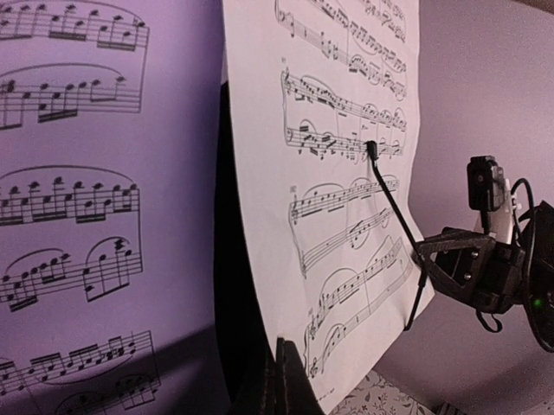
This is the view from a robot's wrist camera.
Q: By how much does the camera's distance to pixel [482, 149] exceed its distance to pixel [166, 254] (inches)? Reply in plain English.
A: Looks like 16 inches.
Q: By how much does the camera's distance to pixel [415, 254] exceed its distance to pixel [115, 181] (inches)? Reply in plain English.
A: Looks like 6 inches.
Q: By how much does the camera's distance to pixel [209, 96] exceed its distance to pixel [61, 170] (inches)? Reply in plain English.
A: Looks like 1 inch.
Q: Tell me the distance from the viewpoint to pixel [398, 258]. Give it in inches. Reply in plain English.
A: It's roughly 8 inches from the lens.
